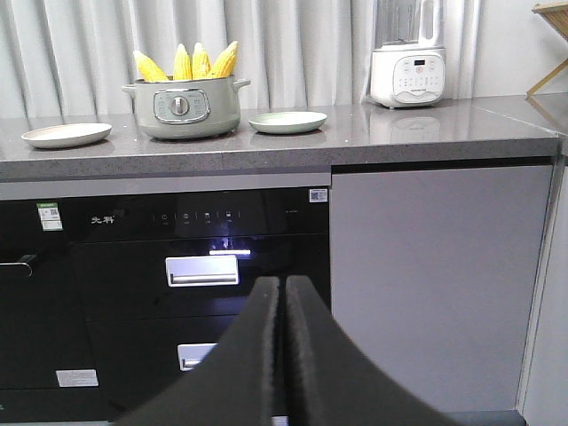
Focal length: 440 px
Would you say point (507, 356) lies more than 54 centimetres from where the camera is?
Yes.
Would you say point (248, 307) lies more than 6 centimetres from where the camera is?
Yes.
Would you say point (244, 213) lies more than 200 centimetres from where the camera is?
No.
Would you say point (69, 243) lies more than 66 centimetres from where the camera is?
Yes.
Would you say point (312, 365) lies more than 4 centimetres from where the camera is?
Yes.
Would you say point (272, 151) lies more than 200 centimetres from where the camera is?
No.
